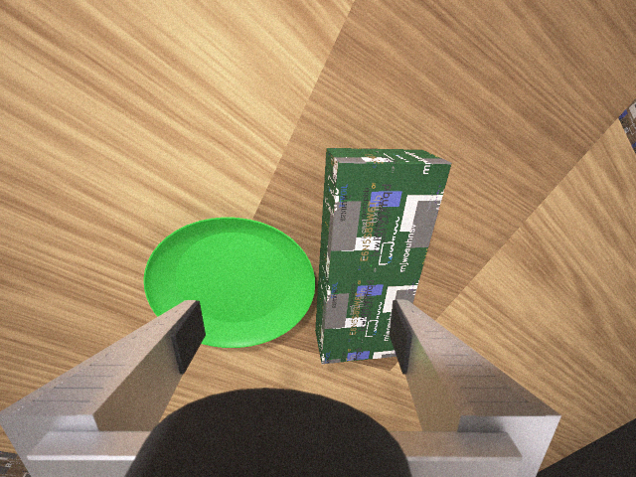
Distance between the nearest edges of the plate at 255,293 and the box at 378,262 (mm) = 6 millimetres
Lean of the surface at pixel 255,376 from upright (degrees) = 90 deg
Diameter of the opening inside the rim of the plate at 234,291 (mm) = 146 millimetres
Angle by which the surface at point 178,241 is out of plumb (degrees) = 57 deg
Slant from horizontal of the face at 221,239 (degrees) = 0 deg
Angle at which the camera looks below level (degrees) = 60 deg
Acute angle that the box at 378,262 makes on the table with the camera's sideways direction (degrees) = 87 deg
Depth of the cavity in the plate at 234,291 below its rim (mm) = 15 millimetres
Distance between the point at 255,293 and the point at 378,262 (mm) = 125 millimetres
